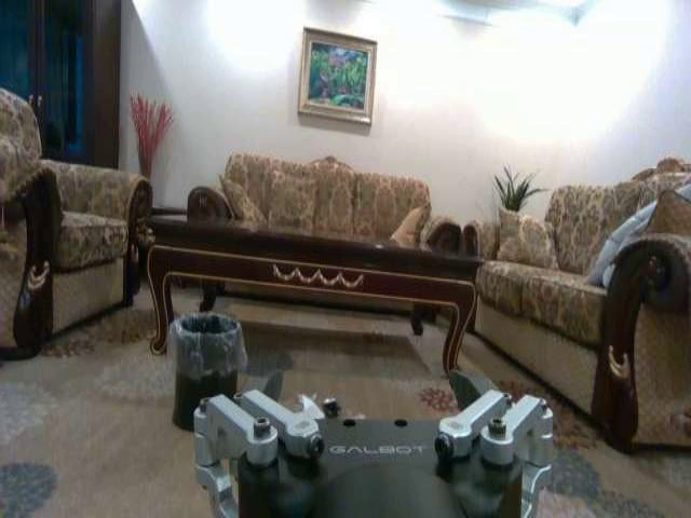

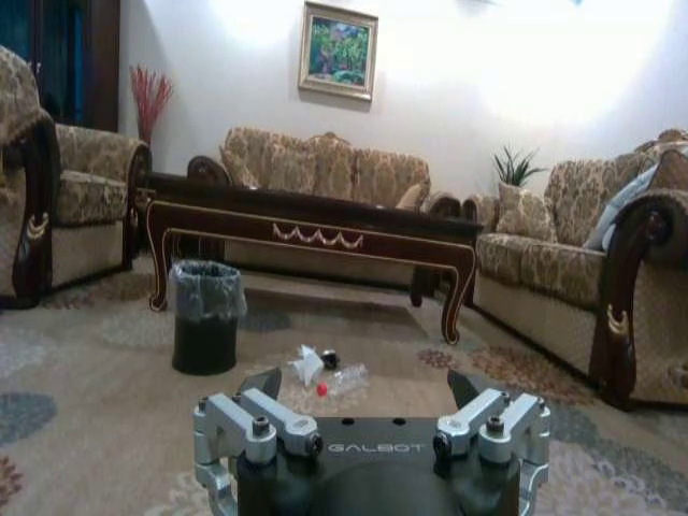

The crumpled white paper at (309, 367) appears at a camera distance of 122 centimetres.
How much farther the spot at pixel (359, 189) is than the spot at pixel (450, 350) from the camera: 166 centimetres.
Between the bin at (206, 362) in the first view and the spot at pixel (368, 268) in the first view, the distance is 85 centimetres.
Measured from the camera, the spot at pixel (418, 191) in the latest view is 307 centimetres away.
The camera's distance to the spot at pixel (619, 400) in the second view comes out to 135 centimetres.
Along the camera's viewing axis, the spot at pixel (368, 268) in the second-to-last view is 175 centimetres out.
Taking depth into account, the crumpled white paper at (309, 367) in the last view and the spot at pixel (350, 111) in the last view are 283 centimetres apart.
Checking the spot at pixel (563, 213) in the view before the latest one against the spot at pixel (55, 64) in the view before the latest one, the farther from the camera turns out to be the spot at pixel (55, 64) in the view before the latest one.
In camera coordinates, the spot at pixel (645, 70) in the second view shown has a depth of 295 centimetres.
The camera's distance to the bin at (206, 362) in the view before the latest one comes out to 116 centimetres.
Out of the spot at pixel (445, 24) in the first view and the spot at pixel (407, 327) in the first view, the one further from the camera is the spot at pixel (445, 24) in the first view.
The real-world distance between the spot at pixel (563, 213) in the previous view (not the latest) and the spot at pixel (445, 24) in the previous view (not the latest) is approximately 203 centimetres.
